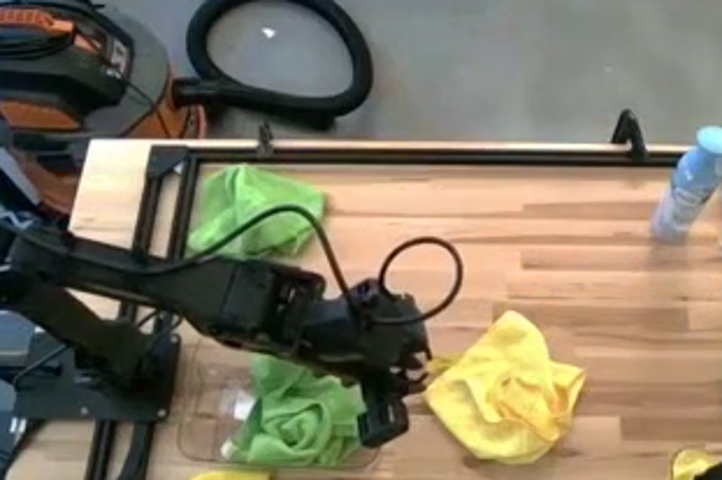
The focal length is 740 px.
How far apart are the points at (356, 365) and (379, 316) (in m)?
0.102
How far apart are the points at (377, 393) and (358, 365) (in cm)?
4.0
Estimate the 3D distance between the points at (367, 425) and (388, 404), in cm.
3.0
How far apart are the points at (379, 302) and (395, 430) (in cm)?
14.2
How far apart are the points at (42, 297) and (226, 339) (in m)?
0.244
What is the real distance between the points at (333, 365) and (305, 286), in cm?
9.0
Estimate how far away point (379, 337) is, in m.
0.650
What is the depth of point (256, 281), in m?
0.646
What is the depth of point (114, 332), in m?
0.894
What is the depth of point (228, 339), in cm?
64.1
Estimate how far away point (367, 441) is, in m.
0.730
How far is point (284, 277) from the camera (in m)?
0.676
